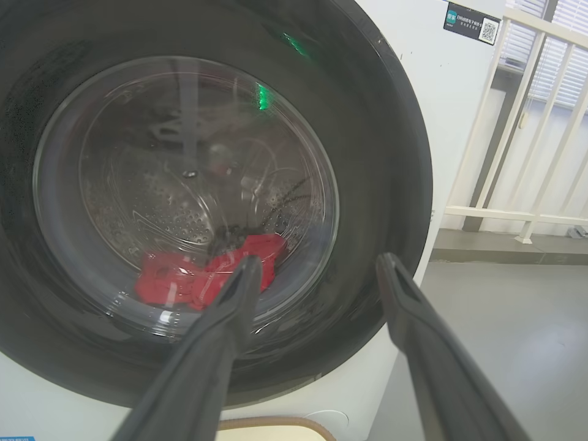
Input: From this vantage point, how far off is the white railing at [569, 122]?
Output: 53.0 inches
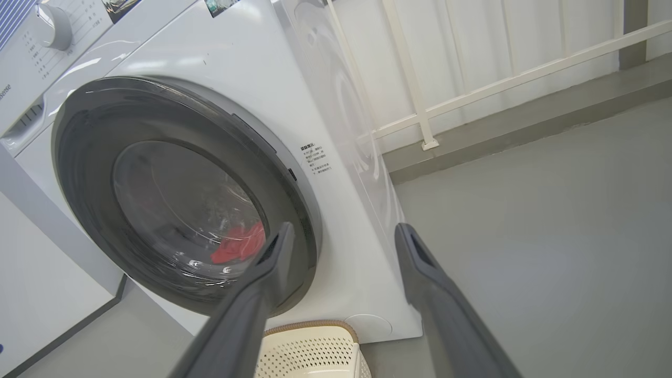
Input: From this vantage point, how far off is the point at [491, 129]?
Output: 44.1 inches
